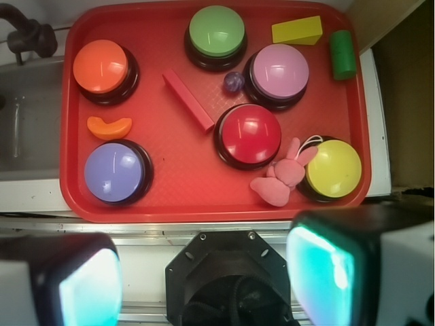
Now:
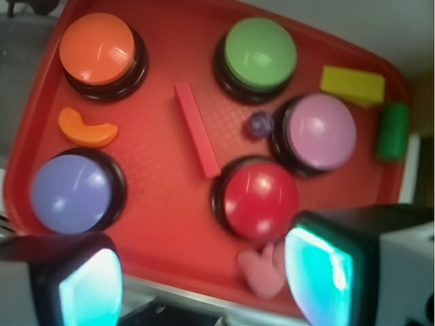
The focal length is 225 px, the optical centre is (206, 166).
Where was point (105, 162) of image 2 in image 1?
[130, 144]
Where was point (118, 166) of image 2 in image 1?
[140, 146]
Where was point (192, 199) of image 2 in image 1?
[201, 154]
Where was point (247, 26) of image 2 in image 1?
[201, 15]
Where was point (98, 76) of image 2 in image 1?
[106, 85]
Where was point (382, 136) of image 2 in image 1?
[334, 61]
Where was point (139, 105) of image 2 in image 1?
[142, 98]
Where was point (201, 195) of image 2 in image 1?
[208, 149]
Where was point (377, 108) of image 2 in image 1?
[324, 41]
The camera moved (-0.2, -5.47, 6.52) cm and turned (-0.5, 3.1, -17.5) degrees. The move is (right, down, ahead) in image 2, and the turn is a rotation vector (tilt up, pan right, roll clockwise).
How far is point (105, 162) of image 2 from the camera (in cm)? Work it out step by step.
In image 1: (130, 144)
Lens distortion: small
Without the rotation = (130, 144) rotated by (0.5, -3.1, 17.5) degrees = (127, 117)
Shift in y = 117 - 162 = -45 px
Pixels from centre = 117 - 166 = -49 px
Depth = (focal length · move down - pixels from centre · move ahead) / shift = (225 · (-5.47) - (-49) · 6.52) / (-45) = (-1230.75 - (-319.48)) / (-45) = -911.27 / (-45) = 20.3 cm
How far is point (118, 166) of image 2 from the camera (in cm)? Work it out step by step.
In image 1: (140, 146)
Lens distortion: small
Without the rotation = (140, 146) rotated by (0.5, -3.1, 17.5) degrees = (136, 123)
Shift in y = 123 - 166 = -43 px
Pixels from centre = 123 - 166 = -43 px
Depth = (focal length · move down - pixels from centre · move ahead) / shift = (225 · (-5.47) - (-43) · 6.52) / (-43) = (-1230.75 - (-280.36)) / (-43) = -950.39 / (-43) = 22.1 cm
